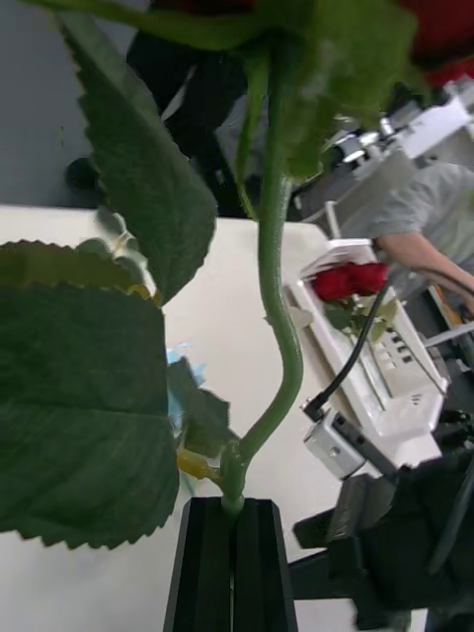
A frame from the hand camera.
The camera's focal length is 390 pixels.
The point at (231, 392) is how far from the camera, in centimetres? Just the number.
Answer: 49.8
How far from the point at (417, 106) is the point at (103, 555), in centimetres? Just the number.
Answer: 226.5
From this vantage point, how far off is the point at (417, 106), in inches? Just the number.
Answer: 75.1
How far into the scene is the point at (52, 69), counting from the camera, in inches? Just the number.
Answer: 68.2
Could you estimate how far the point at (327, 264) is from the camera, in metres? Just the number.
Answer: 0.777
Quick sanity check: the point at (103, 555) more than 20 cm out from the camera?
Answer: Yes.
